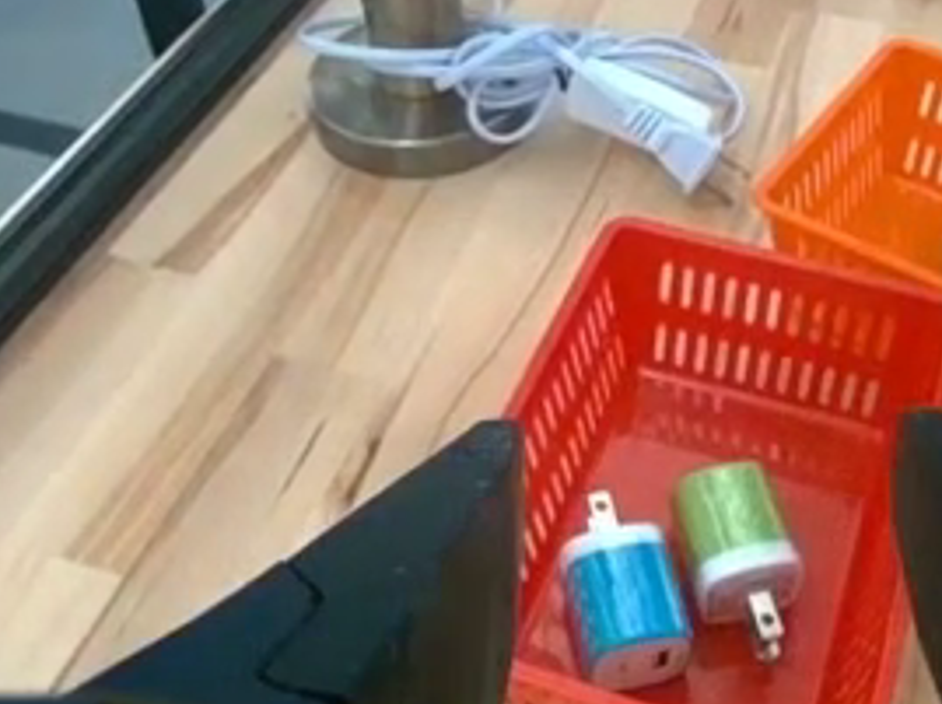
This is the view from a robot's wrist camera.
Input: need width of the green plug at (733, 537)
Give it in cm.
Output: 3.0 centimetres
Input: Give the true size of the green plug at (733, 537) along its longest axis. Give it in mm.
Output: 54 millimetres
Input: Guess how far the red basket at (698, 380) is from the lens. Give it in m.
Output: 0.380 metres
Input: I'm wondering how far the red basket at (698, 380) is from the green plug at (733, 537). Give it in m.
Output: 0.080 metres
